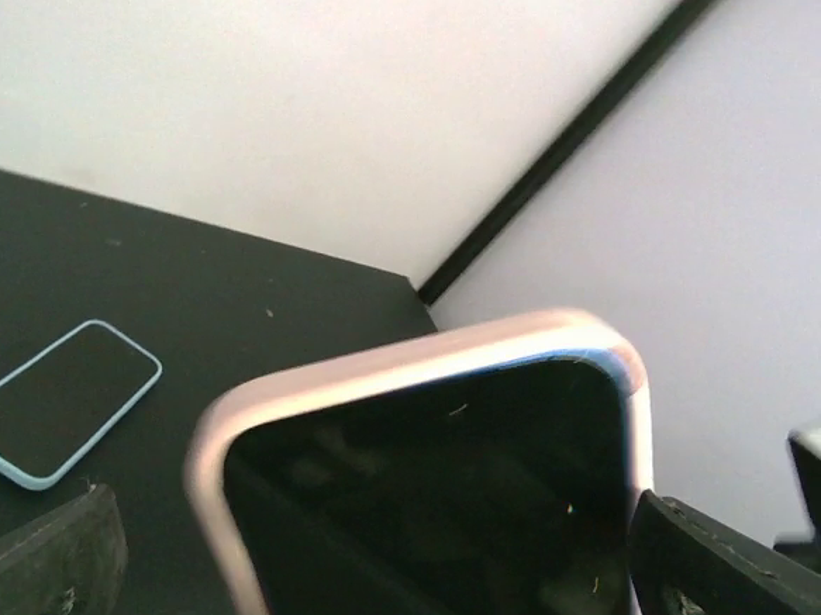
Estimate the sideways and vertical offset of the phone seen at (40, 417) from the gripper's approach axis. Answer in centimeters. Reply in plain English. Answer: The gripper should go 23.4 cm left and 14.4 cm down.
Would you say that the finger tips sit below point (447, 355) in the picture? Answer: Yes.
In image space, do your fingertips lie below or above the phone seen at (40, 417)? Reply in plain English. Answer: In the image, the fingertips are below the phone seen at (40, 417).
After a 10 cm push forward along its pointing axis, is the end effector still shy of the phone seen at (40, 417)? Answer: Yes.
